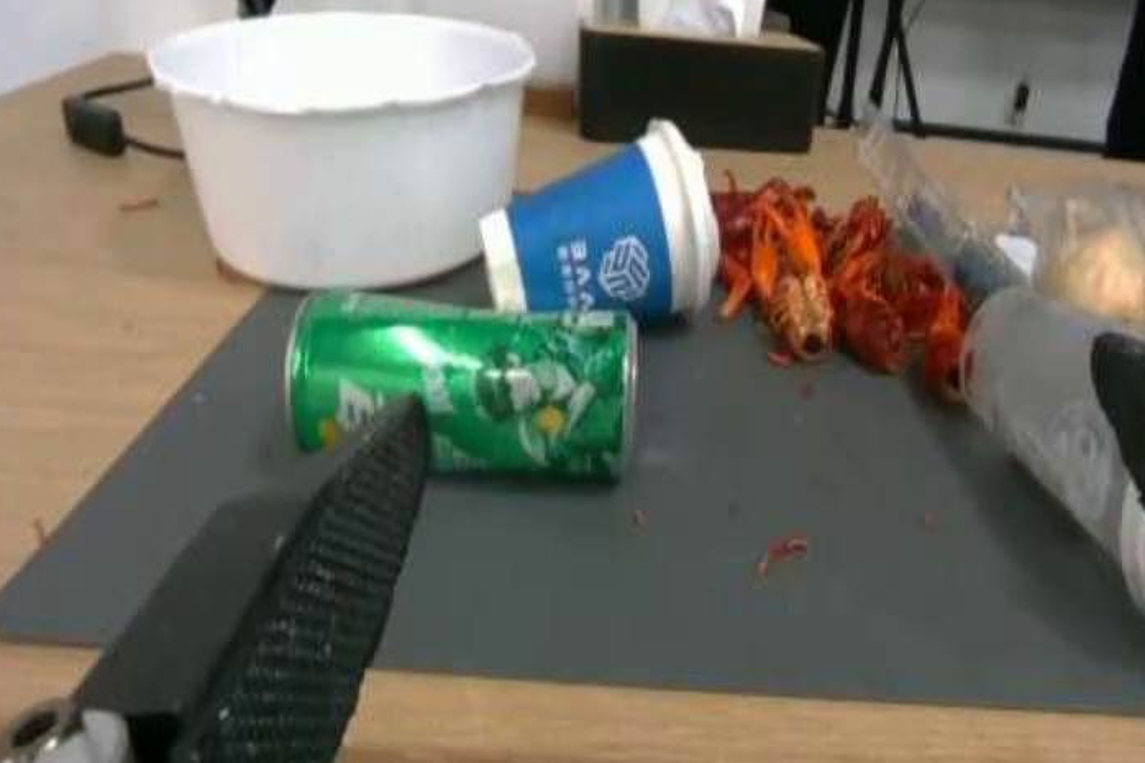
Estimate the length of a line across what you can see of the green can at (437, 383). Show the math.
Real size ≈ 14.1 cm
Edges: (286, 373), (633, 398)
Size in pixels = √((633 - 286)² + (398 - 373)²) = 348 px
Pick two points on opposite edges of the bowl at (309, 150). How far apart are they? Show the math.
Real size ≈ 18.3 cm
Edges: (184, 150), (515, 150)
Size in pixels = 515 - 184 = 331 px
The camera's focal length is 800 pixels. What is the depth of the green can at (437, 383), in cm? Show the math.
Distance = focal length · real size / size in pixels = 800 · 14.1 / 348 = 32.4 cm
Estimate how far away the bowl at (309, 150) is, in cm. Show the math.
Distance = focal length · real size / size in pixels = 800 · 18.3 / 331 = 44.2 cm
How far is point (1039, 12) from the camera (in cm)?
277.2
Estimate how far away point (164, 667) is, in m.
0.068
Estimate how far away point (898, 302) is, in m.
0.467
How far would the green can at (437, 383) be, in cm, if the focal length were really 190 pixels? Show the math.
Distance = focal length · real size / size in pixels = 190 · 14.1 / 348 = 7.7 cm
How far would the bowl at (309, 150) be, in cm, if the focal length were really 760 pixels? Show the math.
Distance = focal length · real size / size in pixels = 760 · 18.3 / 331 = 42.0 cm
